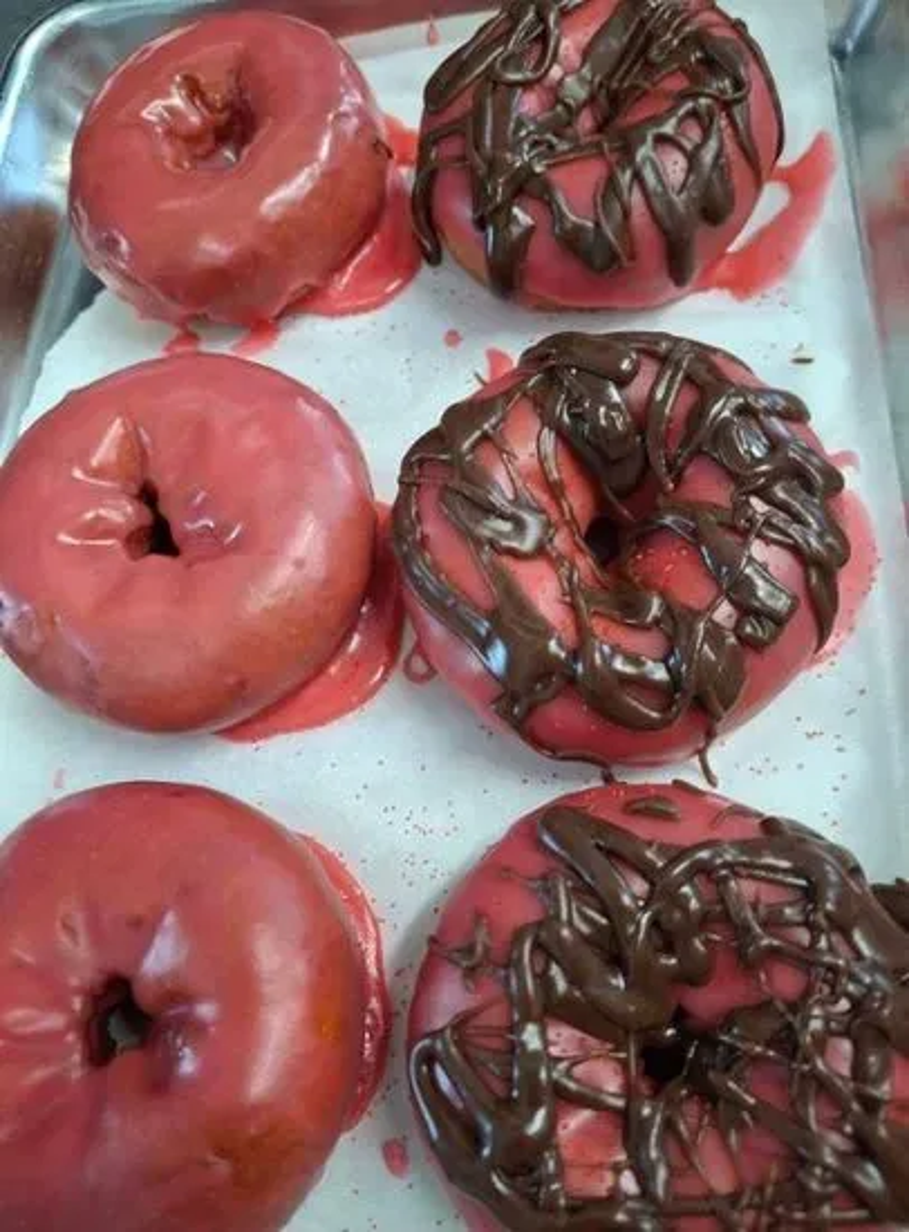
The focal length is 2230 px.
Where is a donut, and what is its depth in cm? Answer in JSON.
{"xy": [623, 547], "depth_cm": 49.8}
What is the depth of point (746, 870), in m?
0.44
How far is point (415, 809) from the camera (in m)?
0.51
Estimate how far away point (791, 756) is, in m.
0.50
